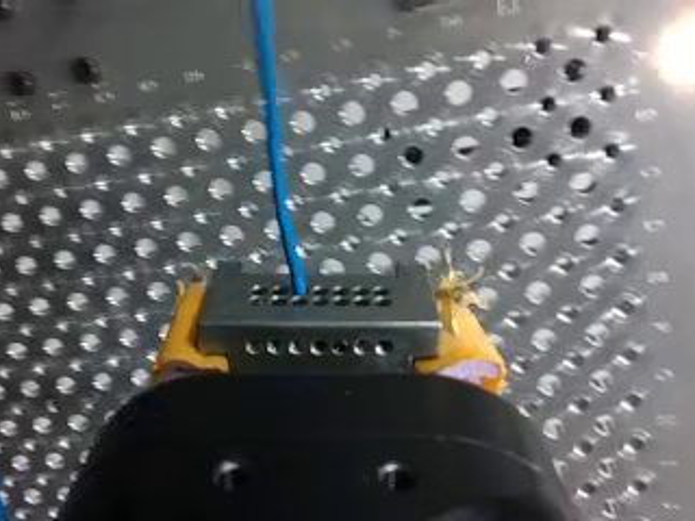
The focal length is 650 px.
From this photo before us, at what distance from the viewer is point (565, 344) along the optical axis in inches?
10.49

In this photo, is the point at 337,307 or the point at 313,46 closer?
the point at 337,307

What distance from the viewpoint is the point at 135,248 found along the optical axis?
0.926 ft

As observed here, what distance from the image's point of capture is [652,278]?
0.254 m

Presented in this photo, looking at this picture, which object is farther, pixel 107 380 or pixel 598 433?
pixel 107 380

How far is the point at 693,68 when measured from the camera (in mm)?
231

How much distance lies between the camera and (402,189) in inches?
10.15

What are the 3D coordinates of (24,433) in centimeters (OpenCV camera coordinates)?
(-16.2, 8.7, 32.1)

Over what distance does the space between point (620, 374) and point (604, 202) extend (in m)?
0.071

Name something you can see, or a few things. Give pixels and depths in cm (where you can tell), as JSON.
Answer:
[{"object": "connector", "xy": [316, 326], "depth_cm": 11.3}, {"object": "blue cable", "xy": [279, 163]}]

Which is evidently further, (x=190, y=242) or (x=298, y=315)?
(x=190, y=242)

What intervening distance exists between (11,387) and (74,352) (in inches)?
1.67

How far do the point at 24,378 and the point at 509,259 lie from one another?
234mm

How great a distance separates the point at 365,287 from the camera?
12.3 centimetres

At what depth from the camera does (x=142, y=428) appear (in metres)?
0.079

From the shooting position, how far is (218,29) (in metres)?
0.250

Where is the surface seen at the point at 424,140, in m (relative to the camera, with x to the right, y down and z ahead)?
(0.029, -0.046, 0.251)

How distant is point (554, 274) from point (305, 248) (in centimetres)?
10.0
